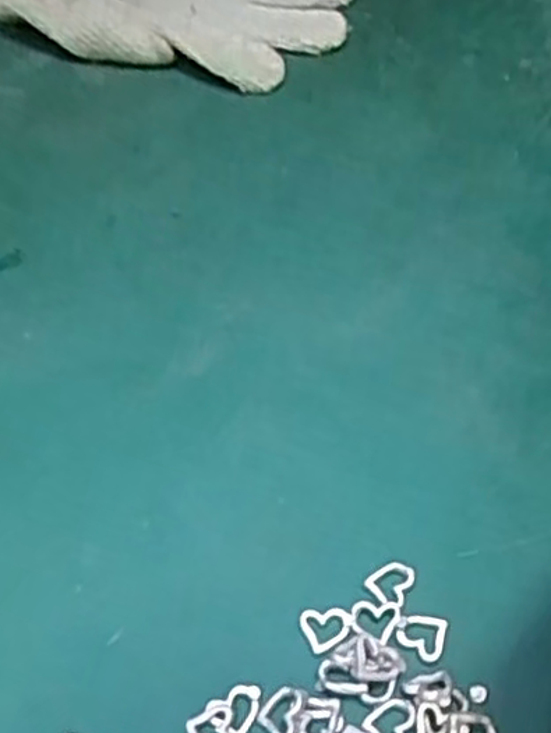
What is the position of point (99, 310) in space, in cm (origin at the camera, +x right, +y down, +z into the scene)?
(-7.1, -2.2, 37.6)

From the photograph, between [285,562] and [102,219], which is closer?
[285,562]

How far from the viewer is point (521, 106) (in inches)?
17.67

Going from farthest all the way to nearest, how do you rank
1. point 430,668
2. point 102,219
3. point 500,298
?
point 102,219, point 500,298, point 430,668

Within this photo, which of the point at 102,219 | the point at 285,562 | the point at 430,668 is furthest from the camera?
the point at 102,219

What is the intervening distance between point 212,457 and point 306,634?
7.8cm

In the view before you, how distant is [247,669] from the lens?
0.27m

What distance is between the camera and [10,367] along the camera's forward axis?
359 mm

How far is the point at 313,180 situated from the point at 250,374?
11.6cm

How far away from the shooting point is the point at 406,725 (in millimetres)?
251

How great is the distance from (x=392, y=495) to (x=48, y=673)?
0.13 meters

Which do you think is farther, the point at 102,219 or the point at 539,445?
the point at 102,219

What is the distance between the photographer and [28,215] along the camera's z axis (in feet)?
1.36

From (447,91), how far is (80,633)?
318 mm

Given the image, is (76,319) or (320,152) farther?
(320,152)

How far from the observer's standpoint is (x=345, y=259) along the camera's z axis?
1.275 ft

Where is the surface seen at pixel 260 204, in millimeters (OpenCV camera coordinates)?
(-6, -72, 416)

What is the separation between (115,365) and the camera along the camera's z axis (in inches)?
13.95

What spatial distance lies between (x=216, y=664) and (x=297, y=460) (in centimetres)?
8.1

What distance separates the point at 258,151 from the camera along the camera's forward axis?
43.8 cm

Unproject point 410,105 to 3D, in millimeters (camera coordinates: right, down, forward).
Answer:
(67, -126, 451)

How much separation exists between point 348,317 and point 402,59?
181 millimetres

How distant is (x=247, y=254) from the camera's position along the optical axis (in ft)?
1.29
